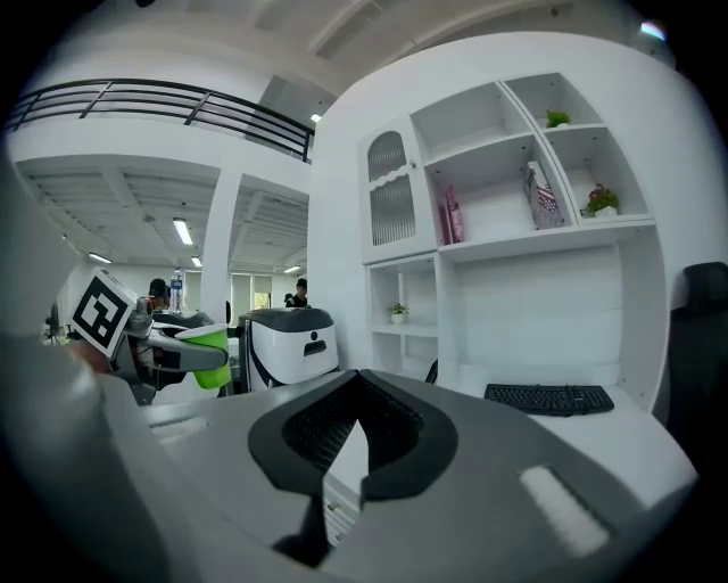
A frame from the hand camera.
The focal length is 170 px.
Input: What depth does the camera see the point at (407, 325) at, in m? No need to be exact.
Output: 0.64 m.
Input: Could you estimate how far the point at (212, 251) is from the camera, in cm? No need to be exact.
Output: 107 cm.
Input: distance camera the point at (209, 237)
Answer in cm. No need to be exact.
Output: 105 cm.
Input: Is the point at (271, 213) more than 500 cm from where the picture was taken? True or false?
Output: False.
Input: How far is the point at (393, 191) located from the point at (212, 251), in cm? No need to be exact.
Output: 138 cm.
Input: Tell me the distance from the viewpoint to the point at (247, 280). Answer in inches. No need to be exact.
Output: 196 in.
